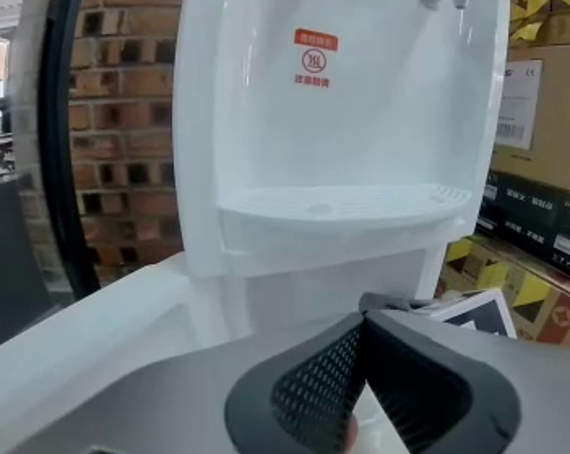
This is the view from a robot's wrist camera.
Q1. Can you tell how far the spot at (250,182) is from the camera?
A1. ~0.189 m

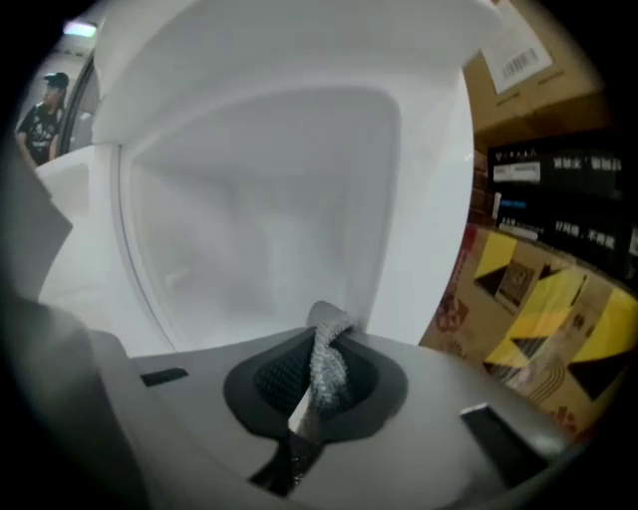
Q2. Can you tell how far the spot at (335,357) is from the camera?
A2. ~0.084 m

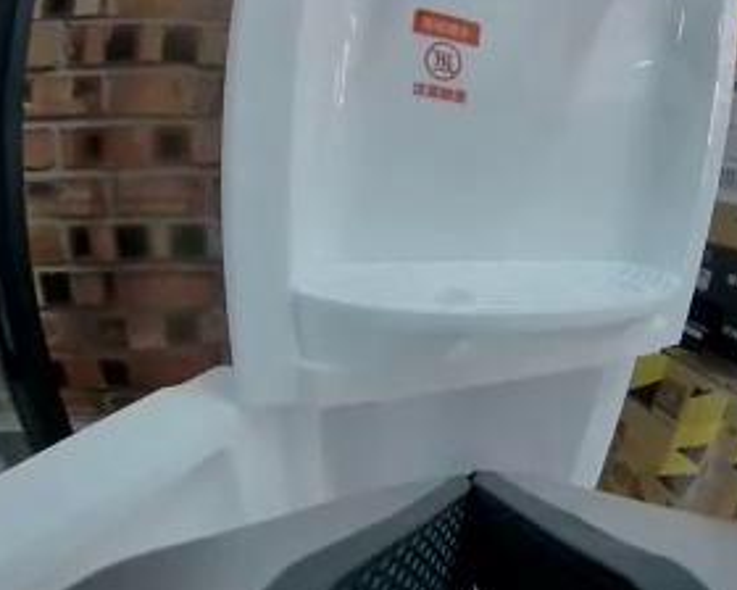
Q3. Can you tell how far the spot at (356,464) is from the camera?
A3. ~0.267 m

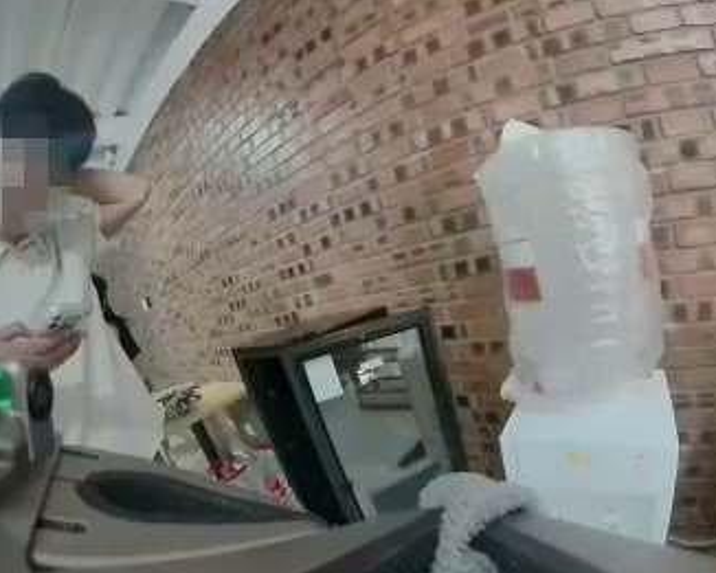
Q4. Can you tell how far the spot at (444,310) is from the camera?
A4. ~0.881 m

